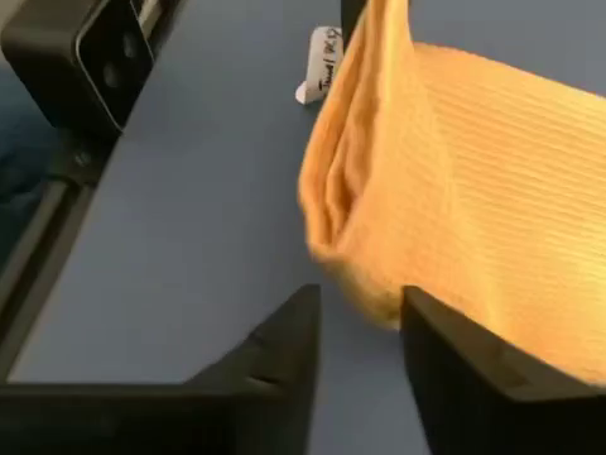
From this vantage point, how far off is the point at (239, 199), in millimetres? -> 174 mm
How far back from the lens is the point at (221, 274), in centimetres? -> 15.9 cm
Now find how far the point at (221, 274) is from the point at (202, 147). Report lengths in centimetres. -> 6.0 cm
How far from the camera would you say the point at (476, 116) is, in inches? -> 6.3 in
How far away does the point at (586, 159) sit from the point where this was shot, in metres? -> 0.167 m
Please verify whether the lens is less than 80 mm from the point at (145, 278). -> no
